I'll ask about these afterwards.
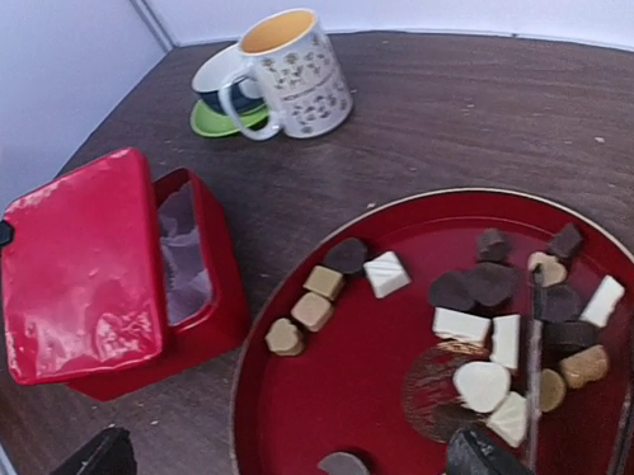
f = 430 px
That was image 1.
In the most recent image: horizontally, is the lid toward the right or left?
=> Left
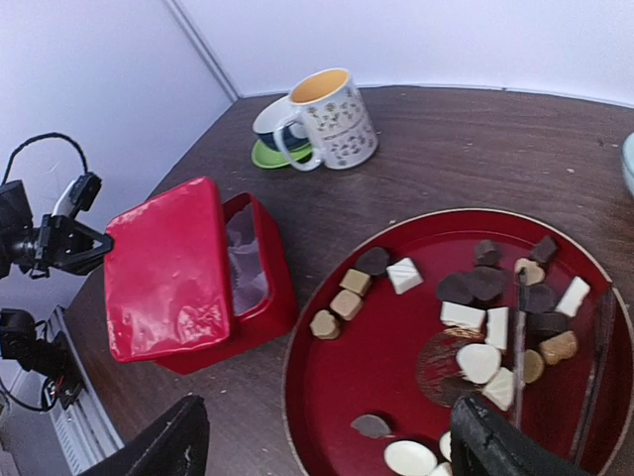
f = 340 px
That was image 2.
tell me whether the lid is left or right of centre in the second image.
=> Left
